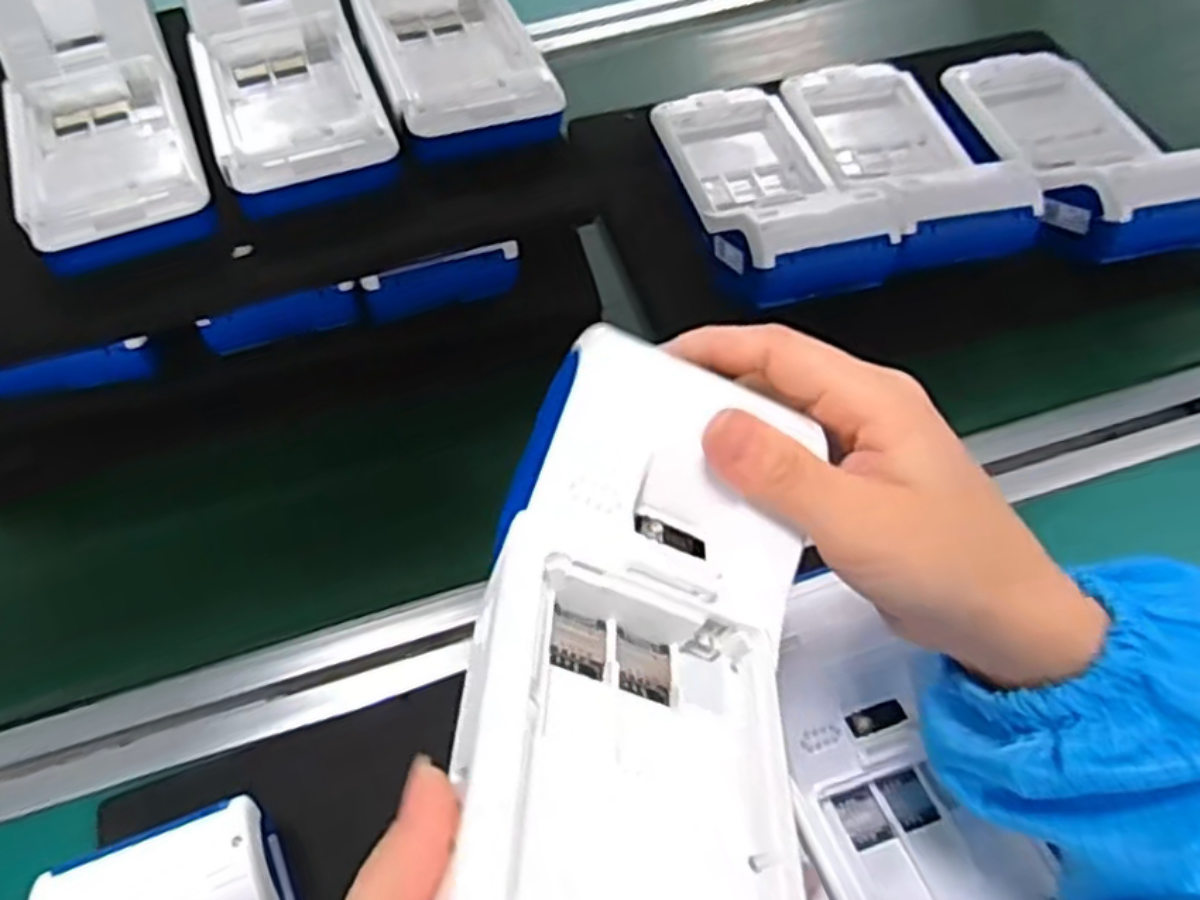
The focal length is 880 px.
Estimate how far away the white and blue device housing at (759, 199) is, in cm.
51.4
